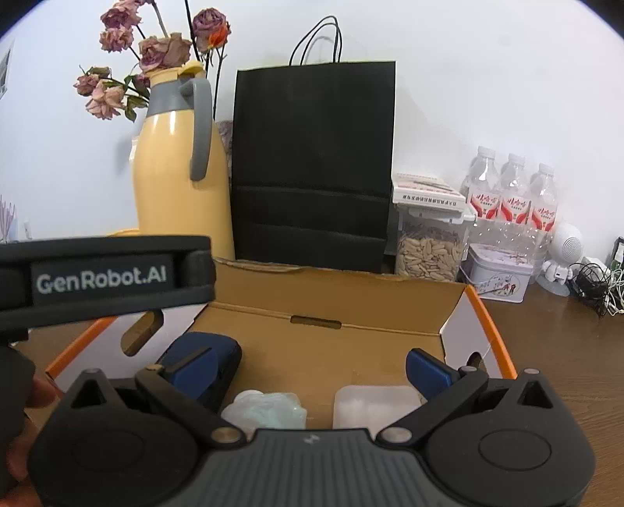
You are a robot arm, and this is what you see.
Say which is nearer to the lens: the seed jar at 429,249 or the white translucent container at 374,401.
Pretty sure it's the white translucent container.
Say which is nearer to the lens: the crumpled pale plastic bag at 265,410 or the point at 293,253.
Pretty sure it's the crumpled pale plastic bag at 265,410.
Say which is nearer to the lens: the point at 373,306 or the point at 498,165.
Pretty sure it's the point at 373,306.
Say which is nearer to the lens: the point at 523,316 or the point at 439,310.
Pretty sure it's the point at 439,310.
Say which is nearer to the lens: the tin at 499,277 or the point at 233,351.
Pretty sure it's the point at 233,351.
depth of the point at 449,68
That's 0.361 m.
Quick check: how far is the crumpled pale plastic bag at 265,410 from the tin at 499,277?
roughly 0.383 m
